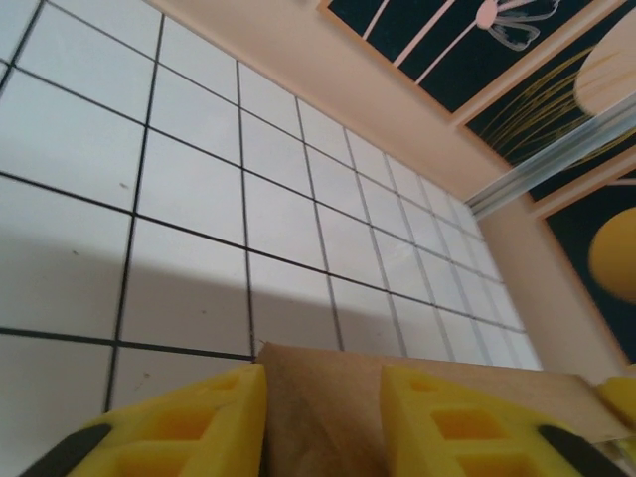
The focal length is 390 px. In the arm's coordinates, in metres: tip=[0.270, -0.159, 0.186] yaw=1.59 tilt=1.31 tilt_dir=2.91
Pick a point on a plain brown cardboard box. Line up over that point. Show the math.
Plain brown cardboard box: pixel (323, 406)
Going straight down, the gripper lands at: (317, 385)
Offset right in the image: about 0.000 m
Offset up in the image: about -0.006 m
Image right, in the arm's axes = (cos(yaw), sin(yaw)) = (cos(1.59), sin(1.59)) = (-0.019, 1.000)
Image up, in the arm's axes = (-sin(yaw), cos(yaw)) = (-1.000, -0.019)
Move = offset right * image right + offset up * image up = 0.000 * (-0.019, 1.000) + (-0.006) * (-1.000, -0.019) = (0.006, 0.000) m
New position = tip + move = (0.270, -0.159) + (0.006, 0.000) = (0.276, -0.159) m
Distance to move = sqrt(0.006^2 + 0.000^2) = 0.006 m
Already lined up (within 0.02 m)? 0.006 < 0.02, so yes
